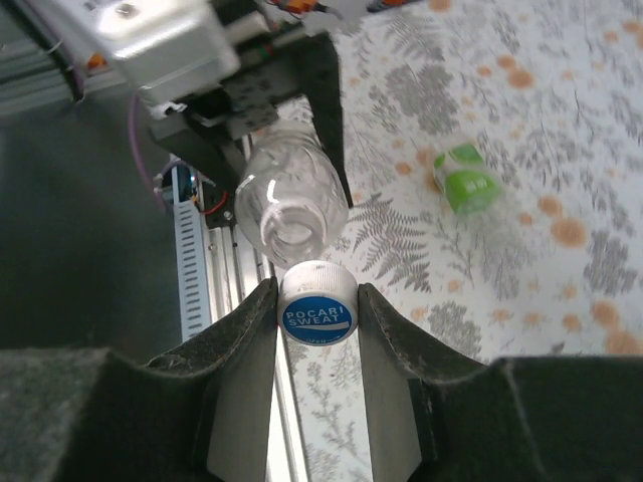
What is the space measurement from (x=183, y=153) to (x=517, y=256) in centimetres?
43.0

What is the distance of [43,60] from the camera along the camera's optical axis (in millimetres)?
789

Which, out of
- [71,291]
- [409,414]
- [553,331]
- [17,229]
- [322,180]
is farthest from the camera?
[17,229]

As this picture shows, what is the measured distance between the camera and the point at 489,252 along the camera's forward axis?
50.2 cm

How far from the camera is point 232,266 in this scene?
544 millimetres

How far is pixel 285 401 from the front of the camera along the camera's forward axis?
46.3 cm

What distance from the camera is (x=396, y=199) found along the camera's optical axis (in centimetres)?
55.1

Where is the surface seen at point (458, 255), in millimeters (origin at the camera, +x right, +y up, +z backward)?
(173, -21, -506)

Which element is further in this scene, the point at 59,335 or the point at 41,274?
the point at 41,274

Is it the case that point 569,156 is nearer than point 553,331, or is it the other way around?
point 553,331

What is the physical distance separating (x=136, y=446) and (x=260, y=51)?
0.193 m

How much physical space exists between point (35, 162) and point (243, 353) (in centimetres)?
78.5

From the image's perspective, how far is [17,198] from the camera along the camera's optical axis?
2.137 ft

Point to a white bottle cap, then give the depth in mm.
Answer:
(318, 304), 133 mm

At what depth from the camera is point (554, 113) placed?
22.54 inches

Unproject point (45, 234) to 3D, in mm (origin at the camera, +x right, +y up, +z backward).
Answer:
(-435, 8, -613)

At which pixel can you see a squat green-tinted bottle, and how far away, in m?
(464,180), 0.485 m

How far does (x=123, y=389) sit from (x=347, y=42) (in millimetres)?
747

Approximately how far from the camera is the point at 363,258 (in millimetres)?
522
